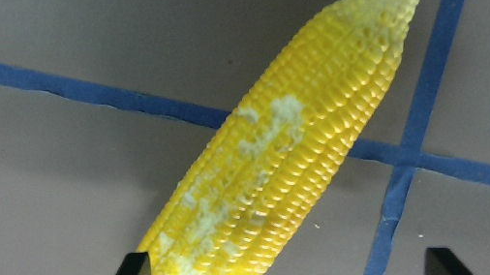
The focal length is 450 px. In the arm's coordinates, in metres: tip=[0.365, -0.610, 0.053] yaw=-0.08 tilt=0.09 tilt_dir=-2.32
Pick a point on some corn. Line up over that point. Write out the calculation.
Corn: at (239, 203)
Where the gripper would land: (283, 236)
Gap right in the image ≈ -0.016 m
Gap up in the image ≈ 0.016 m
Image right, in the arm's axes = (cos(yaw), sin(yaw)) = (cos(-0.08), sin(-0.08)) = (0.997, -0.080)
Image up, in the arm's axes = (-sin(yaw), cos(yaw)) = (0.080, 0.997)
Move = gap right * image right + gap up * image up = -0.016 * (0.997, -0.080) + 0.016 * (0.080, 0.997) = (-0.015, 0.017) m
Goal = tip + move = (0.365, -0.610) + (-0.015, 0.017) = (0.350, -0.593) m
Length of the move = sqrt((-0.015)^2 + 0.017^2) = 0.023 m
Lined up to begin with (within 0.02 m)? 0.023 >= 0.02, so no
